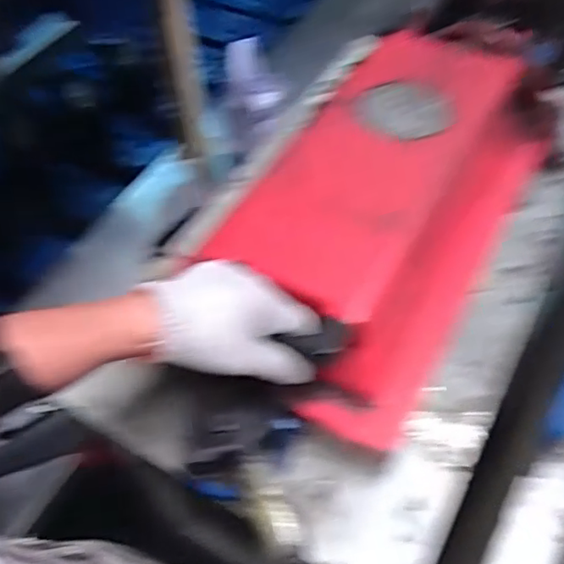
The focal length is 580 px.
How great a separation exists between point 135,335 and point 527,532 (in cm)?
37.1

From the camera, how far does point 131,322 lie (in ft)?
1.344

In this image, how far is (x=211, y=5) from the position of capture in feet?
4.352

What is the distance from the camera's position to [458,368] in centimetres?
58.8

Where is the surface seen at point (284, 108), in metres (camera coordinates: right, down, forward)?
(0.003, -0.250, 0.842)

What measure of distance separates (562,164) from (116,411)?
2.070 feet

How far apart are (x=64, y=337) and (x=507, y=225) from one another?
516mm

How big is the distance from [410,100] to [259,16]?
2.738 ft

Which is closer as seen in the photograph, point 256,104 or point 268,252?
point 268,252

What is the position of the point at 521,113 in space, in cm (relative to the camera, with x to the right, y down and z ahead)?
(28.6, -20.1, 69.6)

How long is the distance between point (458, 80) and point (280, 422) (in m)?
0.419

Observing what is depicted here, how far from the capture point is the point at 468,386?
1.904 ft

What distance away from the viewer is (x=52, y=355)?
396 mm

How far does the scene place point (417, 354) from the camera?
55.9 centimetres

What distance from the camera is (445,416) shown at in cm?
56.2

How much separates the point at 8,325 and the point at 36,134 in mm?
760

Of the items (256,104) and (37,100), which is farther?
(37,100)

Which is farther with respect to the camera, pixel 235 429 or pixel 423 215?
pixel 423 215

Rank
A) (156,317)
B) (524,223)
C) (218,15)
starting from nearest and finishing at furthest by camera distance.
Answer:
(156,317)
(524,223)
(218,15)

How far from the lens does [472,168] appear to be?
0.617 meters

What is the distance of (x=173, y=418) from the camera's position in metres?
0.569

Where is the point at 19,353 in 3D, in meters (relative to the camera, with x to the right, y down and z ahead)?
(-0.173, 0.047, 0.384)

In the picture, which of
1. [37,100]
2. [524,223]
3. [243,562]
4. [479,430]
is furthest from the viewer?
[37,100]
